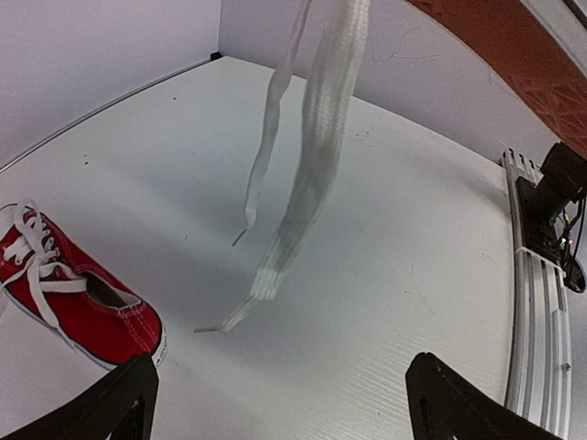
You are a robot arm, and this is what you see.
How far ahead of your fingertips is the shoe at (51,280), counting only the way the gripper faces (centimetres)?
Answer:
9.3cm
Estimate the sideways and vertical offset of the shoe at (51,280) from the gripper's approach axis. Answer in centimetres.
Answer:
Left by 18.8cm, then down by 4.6cm
